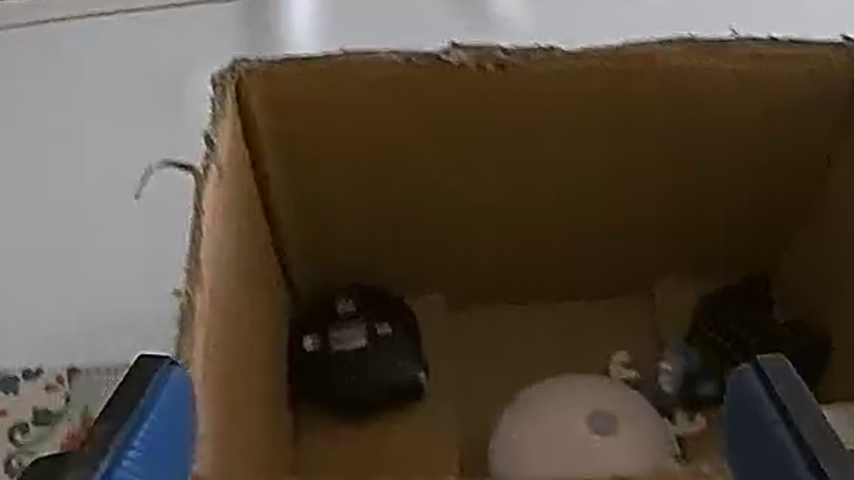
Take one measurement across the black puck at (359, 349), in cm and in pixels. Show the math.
Actual size ≈ 5.6 cm
Edges: (359, 284), (359, 421)
Apparent size = 421 - 284 = 137 px
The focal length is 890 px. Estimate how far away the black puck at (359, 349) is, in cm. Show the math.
Depth = focal length · actual size / apparent size = 890 · 5.6 / 137 = 36.4 cm
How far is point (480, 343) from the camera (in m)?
0.372
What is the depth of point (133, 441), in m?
0.097
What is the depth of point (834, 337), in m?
0.331
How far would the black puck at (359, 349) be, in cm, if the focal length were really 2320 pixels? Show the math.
Depth = focal length · actual size / apparent size = 2320 · 5.6 / 137 = 94.8 cm
